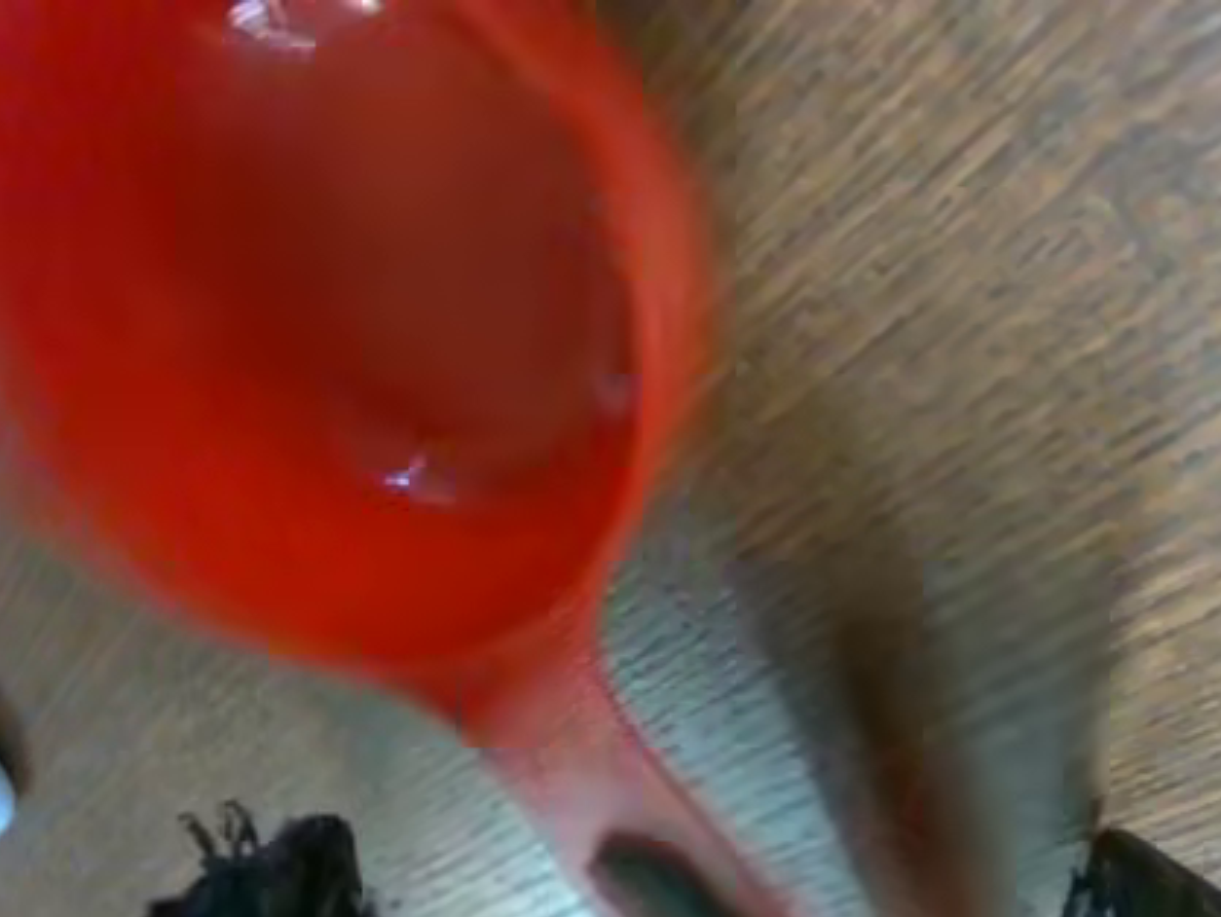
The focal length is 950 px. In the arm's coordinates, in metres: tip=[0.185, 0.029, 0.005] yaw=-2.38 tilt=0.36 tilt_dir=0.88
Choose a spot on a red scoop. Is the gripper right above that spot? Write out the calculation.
Red scoop: pixel (299, 322)
Spot straight below the gripper: (779, 764)
Error right in the picture ≈ -0.051 m
Error up in the picture ≈ 0.048 m
Picture right, in the arm's axes = (cos(yaw), sin(yaw)) = (cos(-2.38), sin(-2.38)) = (-0.724, -0.690)
Picture up, in the arm's axes = (-sin(yaw), cos(yaw)) = (0.690, -0.724)
Move = error right × picture right + error up × picture up = -0.051 × (-0.724, -0.690) + 0.048 × (0.690, -0.724) = (0.070, 0.000) m
Goal = tip + move = (0.185, 0.029) + (0.070, 0.000) = (0.255, 0.029) m
Distance to move = √(0.070² + 0.000²) = 0.070 m
Lined up (within 0.02 m)? 0.070 ≥ 0.02, so no
